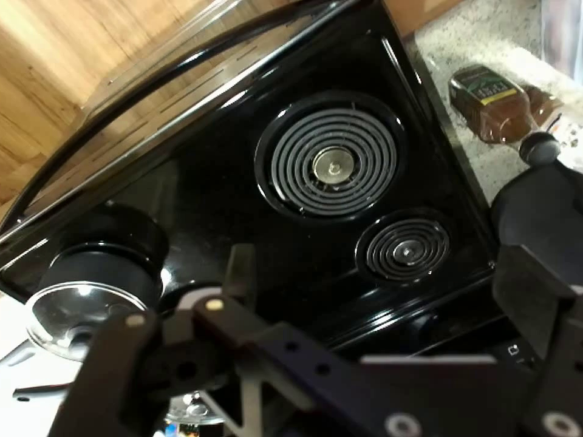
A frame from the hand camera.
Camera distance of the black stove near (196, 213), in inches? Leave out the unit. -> 27.1
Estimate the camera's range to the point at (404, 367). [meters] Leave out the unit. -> 0.094
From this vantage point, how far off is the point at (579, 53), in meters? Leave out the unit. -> 0.552
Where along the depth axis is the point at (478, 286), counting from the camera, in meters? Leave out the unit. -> 0.831
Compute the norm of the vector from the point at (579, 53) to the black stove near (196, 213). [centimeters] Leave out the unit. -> 56.0
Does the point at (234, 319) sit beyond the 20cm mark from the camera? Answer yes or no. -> No.
